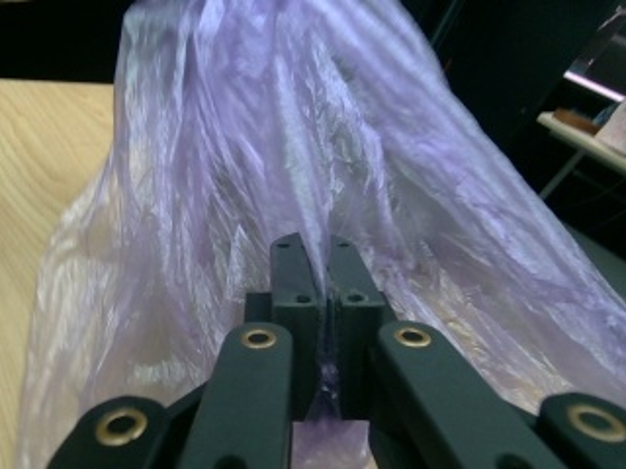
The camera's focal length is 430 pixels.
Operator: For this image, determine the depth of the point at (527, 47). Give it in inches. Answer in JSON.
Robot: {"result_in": 63.4}
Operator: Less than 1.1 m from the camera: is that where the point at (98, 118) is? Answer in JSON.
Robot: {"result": true}
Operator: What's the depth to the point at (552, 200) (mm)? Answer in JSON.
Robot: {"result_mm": 1831}
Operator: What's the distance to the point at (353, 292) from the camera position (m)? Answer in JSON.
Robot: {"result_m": 0.085}
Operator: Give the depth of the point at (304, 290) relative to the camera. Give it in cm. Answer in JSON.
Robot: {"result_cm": 8.5}
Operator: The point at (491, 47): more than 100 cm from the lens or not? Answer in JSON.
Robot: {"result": true}
